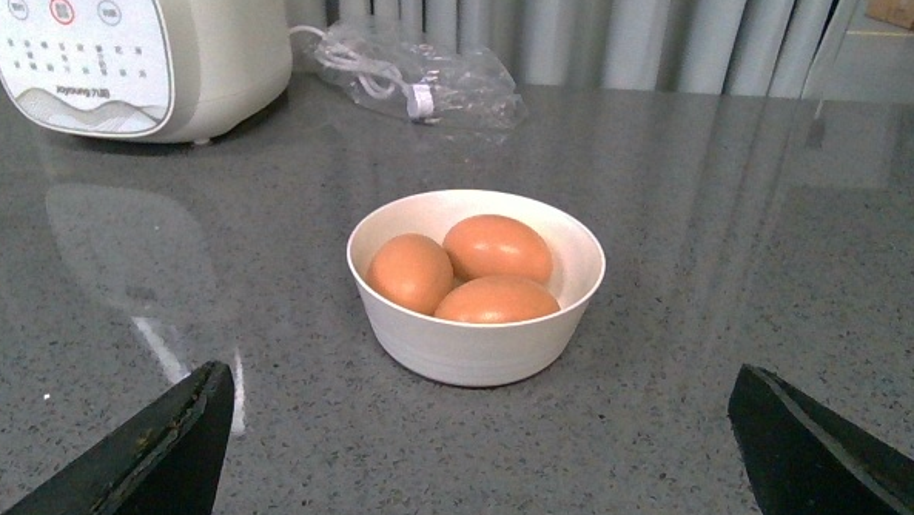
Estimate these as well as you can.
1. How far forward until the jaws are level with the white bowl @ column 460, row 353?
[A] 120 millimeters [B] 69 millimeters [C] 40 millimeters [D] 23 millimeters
[A]
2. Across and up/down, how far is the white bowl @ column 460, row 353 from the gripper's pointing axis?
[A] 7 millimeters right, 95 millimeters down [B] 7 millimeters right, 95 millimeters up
[A]
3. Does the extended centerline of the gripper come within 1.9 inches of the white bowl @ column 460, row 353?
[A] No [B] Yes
[A]
